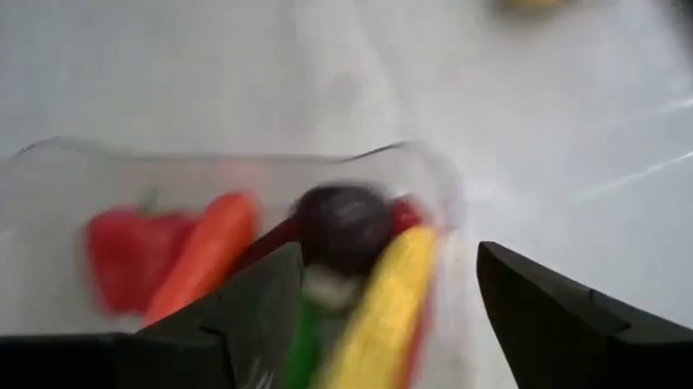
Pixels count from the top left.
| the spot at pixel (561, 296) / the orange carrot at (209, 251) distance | 20 cm |
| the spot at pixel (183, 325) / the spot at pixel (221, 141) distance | 29 cm |
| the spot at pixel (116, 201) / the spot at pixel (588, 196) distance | 40 cm |
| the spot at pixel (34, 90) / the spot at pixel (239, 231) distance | 27 cm |
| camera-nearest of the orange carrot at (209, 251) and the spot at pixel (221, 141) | the orange carrot at (209, 251) |
